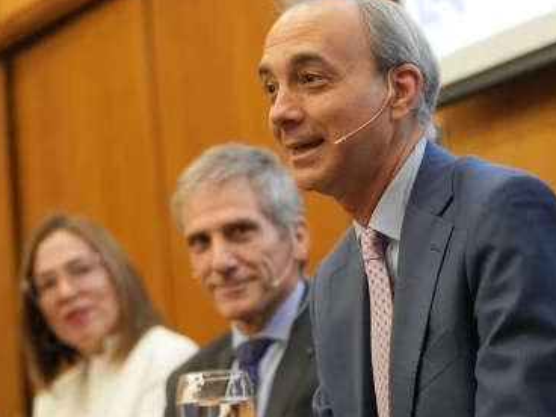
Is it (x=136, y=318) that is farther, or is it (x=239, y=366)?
(x=136, y=318)

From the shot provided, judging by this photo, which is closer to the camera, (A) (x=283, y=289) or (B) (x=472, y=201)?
(B) (x=472, y=201)

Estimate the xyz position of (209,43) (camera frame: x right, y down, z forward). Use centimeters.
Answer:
(-20, -48, 419)

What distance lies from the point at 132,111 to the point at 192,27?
0.40 m

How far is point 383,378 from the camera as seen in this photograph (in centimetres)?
191

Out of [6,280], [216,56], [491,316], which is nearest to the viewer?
[491,316]

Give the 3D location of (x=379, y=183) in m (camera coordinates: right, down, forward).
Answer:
(0.14, -0.03, 1.99)

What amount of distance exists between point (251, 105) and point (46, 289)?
841 mm

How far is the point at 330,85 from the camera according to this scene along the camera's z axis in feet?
6.48

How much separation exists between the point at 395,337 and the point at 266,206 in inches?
44.7

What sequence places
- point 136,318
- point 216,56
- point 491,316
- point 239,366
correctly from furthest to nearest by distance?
point 216,56 → point 136,318 → point 239,366 → point 491,316

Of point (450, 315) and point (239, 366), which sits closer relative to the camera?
point (450, 315)

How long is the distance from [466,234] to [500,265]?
9 centimetres

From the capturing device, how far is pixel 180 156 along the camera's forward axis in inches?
169

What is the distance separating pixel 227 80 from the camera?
412cm

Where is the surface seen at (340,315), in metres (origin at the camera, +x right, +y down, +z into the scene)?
(0.09, 0.15, 2.04)

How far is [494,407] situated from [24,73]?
3.65m

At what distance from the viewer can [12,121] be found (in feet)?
16.8

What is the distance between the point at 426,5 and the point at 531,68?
37 centimetres

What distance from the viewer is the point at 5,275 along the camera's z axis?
16.6 feet

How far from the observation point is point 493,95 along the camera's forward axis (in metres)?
3.04

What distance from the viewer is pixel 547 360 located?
166cm

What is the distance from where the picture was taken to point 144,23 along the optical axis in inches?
176
